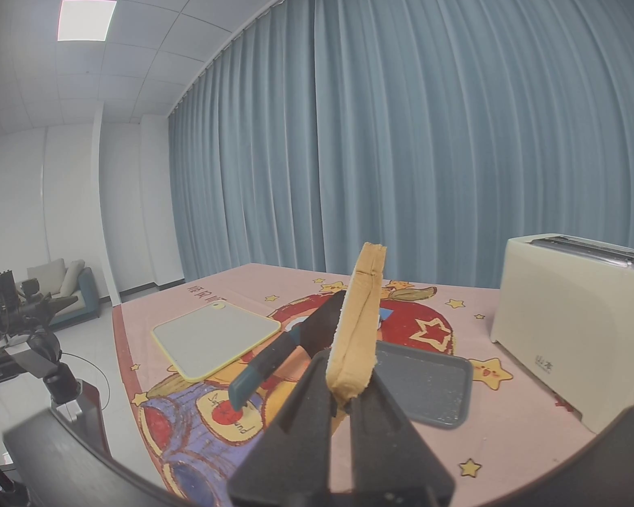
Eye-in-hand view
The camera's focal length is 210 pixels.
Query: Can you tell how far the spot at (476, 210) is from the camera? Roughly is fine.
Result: 29 in
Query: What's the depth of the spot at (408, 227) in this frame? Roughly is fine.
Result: 38 in
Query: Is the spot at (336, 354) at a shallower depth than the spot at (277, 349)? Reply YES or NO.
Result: YES
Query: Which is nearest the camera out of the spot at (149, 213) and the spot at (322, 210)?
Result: the spot at (322, 210)
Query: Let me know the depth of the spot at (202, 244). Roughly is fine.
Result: 100 in
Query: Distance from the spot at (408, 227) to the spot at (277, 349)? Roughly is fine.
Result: 36 in
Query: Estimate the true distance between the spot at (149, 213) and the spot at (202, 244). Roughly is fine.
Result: 52 in
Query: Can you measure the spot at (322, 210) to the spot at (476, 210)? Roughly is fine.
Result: 32 in
